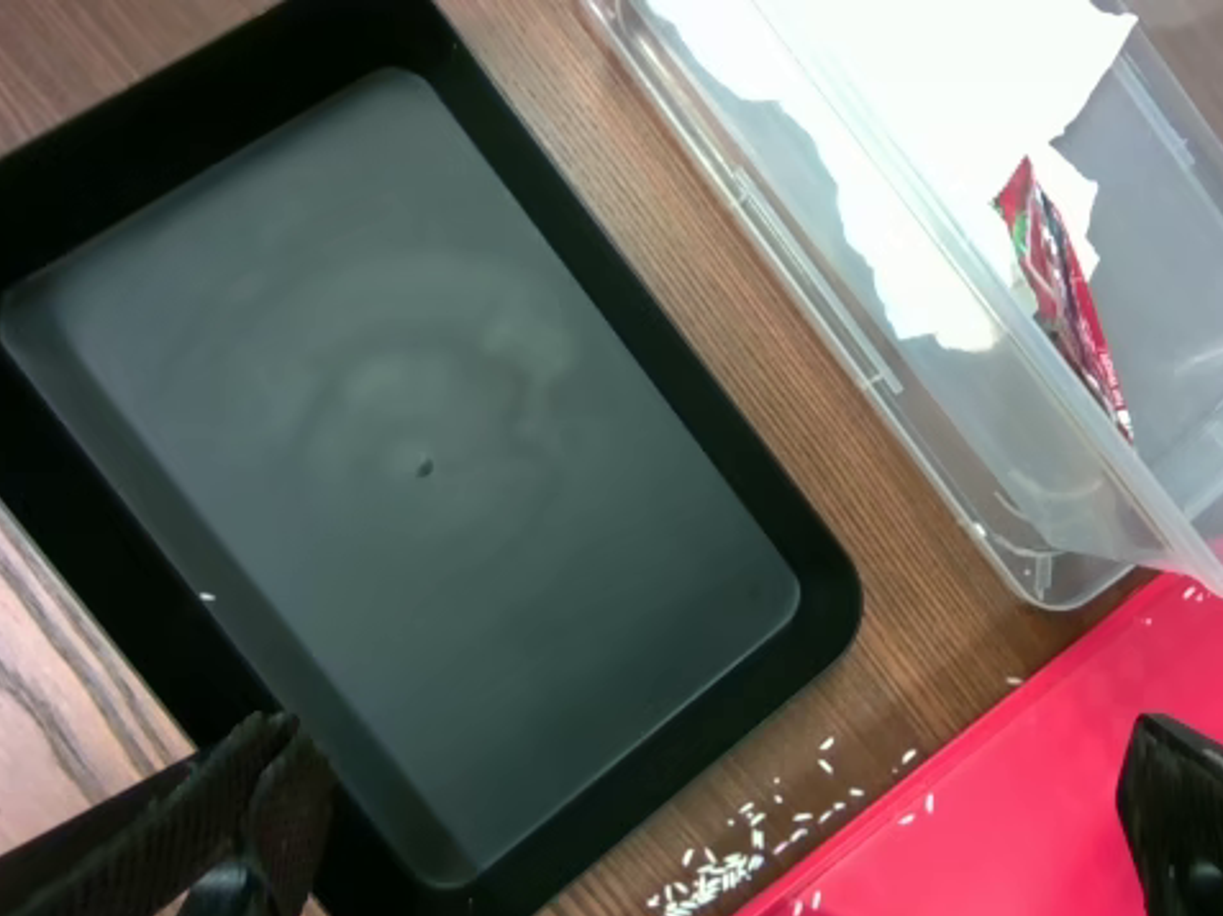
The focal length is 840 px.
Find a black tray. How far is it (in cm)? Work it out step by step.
Location: (429, 524)
Opposite edges: (104, 105), (638, 820)
Span in pixels = √((638 − 104)² + (820 − 105)²) = 892 px
Real span ≈ 28.3 cm
Distance from the camera = focal length × real span / span in pixels = 840 × 28.3 / 892 = 26.7 cm
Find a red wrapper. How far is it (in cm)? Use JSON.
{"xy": [1049, 270], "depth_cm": 27.9}
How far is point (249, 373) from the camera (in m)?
0.283
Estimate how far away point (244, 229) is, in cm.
28.6
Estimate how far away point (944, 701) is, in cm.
31.8
